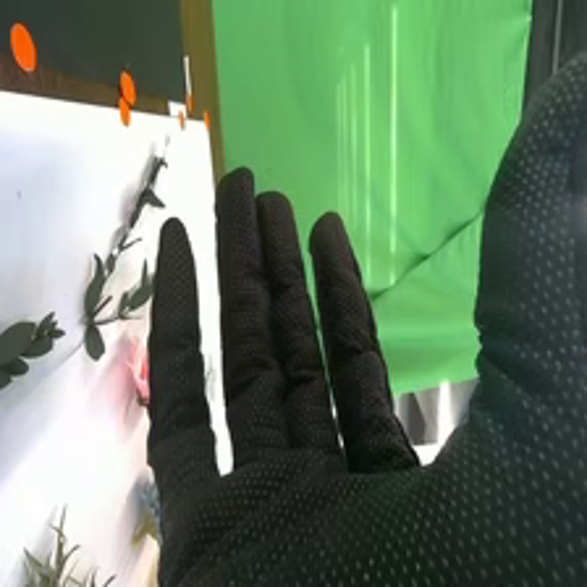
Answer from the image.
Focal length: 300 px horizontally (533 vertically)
What distance is point (444, 292) from the camera at?
Options: 1.39 meters | 0.92 meters | 0.61 meters | 2.11 meters
1.39 meters
If you measured straight from point (307, 48) to point (420, 210) with a ruler, what would you get?
Options: 0.64 meters | 0.94 meters
0.64 meters
Find the distance between point (420, 210) and the camera.
Options: 2.55 meters | 0.70 meters | 4.86 meters | 1.34 meters
1.34 meters
Quick one: depth of point (457, 302)?
Options: 2.40 meters | 1.40 meters
1.40 meters
how far is it point (318, 148) to point (444, 155)
Options: 0.56 meters | 0.88 meters
0.56 meters
What's the distance from my viewpoint to point (318, 148)?
Options: 3.59 meters | 0.77 meters | 2.14 meters | 1.28 meters
1.28 meters
Say how far point (321, 119) is from point (444, 292).
Options: 0.47 meters | 1.79 meters | 1.15 meters | 0.74 meters
0.74 meters
Find the distance between point (321, 119) and the camera.
Options: 0.86 meters | 1.27 meters | 1.86 meters
1.27 meters
